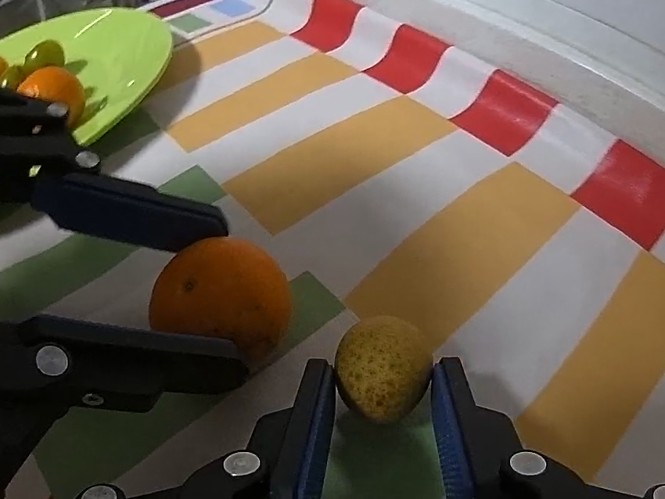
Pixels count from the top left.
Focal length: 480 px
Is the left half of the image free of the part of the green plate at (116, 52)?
No
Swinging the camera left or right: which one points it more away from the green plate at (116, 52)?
Right
